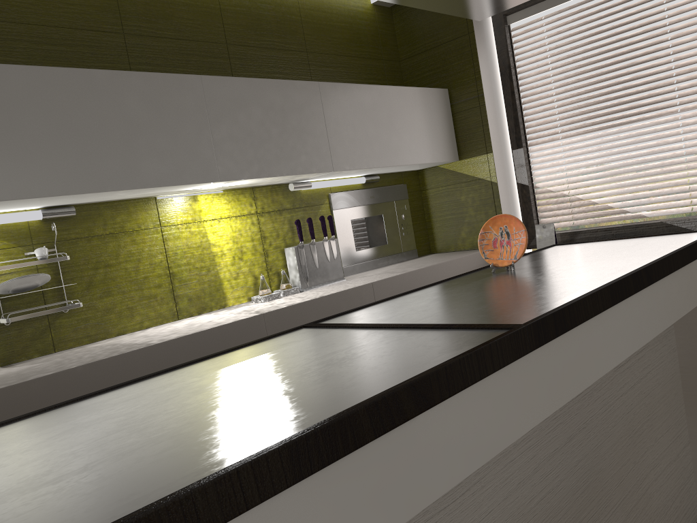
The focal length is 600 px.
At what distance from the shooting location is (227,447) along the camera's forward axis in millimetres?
774

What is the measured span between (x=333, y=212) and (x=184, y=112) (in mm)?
1152

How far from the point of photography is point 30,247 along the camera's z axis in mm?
2241

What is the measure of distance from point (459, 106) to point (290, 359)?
2722mm

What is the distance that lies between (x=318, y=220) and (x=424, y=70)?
4.06 feet

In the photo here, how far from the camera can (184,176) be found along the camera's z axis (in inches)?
91.9

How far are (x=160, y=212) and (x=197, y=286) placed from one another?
364 millimetres

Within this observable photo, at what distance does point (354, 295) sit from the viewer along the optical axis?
2.75 m

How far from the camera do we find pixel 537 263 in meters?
2.11

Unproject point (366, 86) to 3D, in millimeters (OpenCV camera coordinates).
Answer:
(93, -900, 3101)

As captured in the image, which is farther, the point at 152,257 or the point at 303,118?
the point at 303,118

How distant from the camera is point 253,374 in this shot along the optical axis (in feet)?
3.82

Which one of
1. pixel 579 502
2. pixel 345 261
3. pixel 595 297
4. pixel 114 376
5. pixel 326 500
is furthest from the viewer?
pixel 345 261

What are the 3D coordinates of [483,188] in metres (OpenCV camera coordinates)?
(0.80, -0.43, 3.57)

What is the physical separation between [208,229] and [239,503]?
2194 mm

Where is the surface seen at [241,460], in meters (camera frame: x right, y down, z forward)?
(-0.13, 0.23, 0.71)

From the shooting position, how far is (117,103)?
217cm

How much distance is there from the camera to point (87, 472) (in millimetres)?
770

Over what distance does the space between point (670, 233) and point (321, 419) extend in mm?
1973

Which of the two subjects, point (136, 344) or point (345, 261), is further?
point (345, 261)

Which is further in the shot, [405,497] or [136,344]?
[136,344]

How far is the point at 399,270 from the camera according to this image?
3.17 metres

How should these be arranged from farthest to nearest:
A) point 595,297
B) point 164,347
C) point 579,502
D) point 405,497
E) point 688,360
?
point 688,360 → point 164,347 → point 579,502 → point 595,297 → point 405,497
